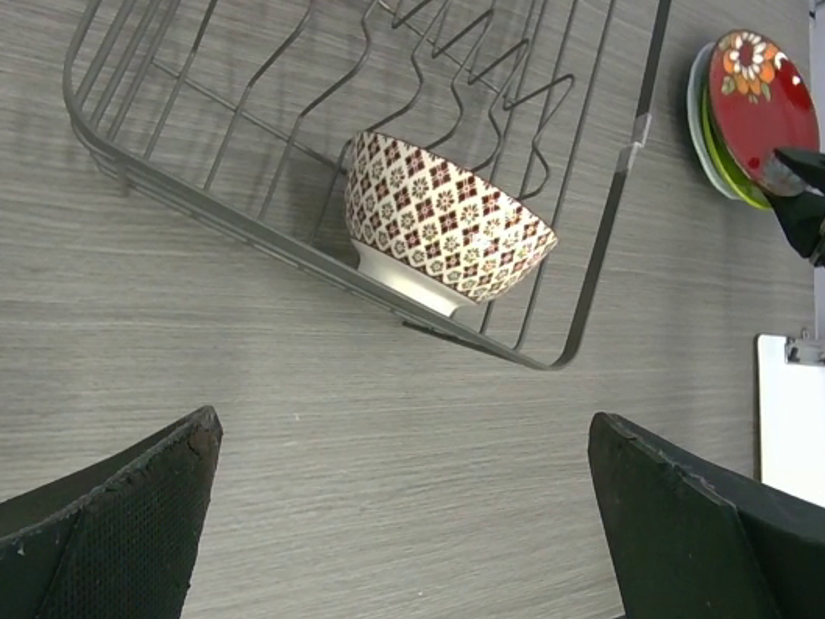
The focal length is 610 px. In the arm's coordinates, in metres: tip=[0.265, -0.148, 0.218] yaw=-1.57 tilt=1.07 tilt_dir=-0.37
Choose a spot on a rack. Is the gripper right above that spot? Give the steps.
Rack: pixel (220, 92)
Going straight down, the gripper lands at: (199, 411)
Offset right in the picture ≈ 0.004 m
Offset up in the picture ≈ 0.172 m
Picture right, in the arm's axes = (cos(yaw), sin(yaw)) = (cos(-1.57), sin(-1.57)) = (0.001, -1.000)
Picture up, in the arm's axes = (-sin(yaw), cos(yaw)) = (1.000, 0.001)
Move = offset right × picture right + offset up × picture up = 0.004 × (0.001, -1.000) + 0.172 × (1.000, 0.001) = (0.172, -0.004) m
Target = tip + move = (0.265, -0.148) + (0.172, -0.004) = (0.437, -0.152) m
Distance to move = √(0.172² + (-0.004)²) = 0.172 m
Lined up (within 0.02 m)? 0.172 ≥ 0.02, so no
